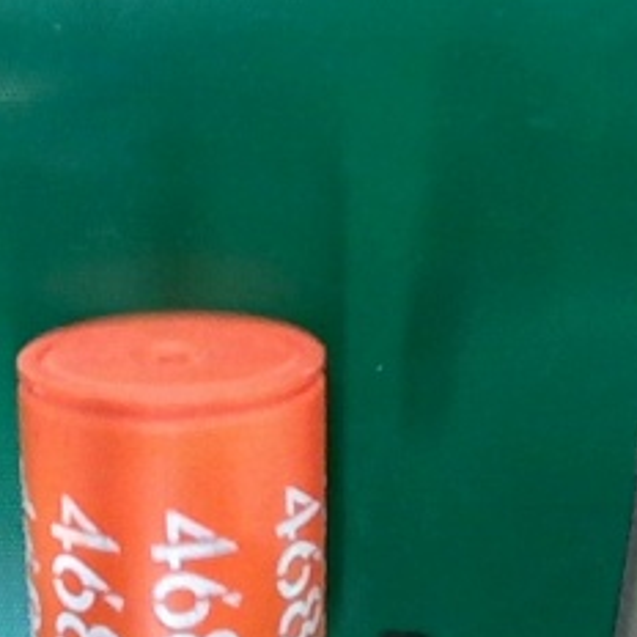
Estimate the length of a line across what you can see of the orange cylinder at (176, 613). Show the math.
True size ≈ 3.9 cm
Edges: (31, 613), (322, 613)
Size in pixels = 322 − 31 = 291 px
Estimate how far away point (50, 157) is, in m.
0.17
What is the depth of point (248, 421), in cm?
13.2
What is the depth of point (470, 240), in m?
0.18
